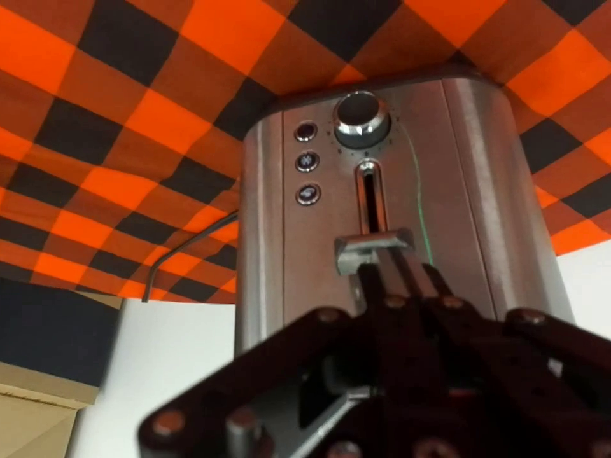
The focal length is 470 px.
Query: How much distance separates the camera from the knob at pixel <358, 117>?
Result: ~21.4 centimetres.
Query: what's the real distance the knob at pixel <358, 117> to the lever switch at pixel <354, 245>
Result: ~6.9 centimetres.
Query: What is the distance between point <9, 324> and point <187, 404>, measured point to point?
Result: ~81.5 centimetres.
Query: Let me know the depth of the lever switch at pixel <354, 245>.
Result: ~17.6 centimetres.
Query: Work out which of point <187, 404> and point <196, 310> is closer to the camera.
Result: Point <187, 404>.
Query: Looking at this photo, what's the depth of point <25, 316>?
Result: ~78.0 centimetres.
